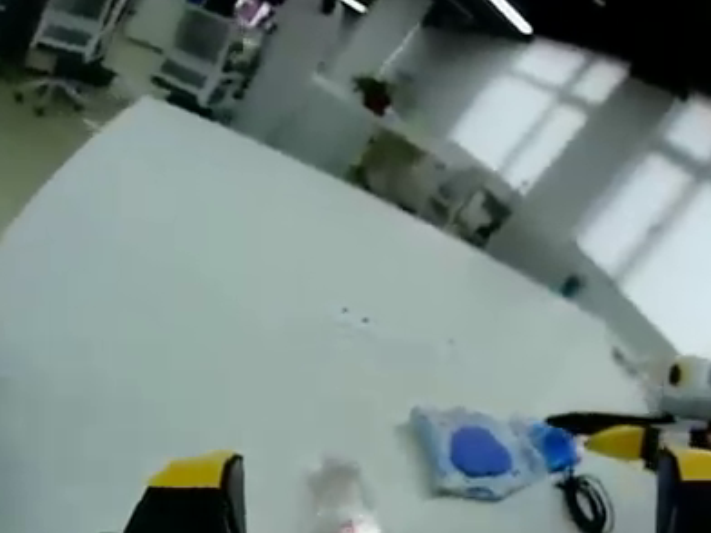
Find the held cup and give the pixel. No held cup in this image.
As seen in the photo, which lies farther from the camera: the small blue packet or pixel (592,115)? Pixel (592,115).
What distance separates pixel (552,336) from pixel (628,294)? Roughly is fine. Approximately 6 feet.
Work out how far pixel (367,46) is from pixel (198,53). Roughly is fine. Approximately 13 feet.
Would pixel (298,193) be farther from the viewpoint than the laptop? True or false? Not visible.
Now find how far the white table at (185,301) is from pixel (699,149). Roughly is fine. Approximately 11 feet.
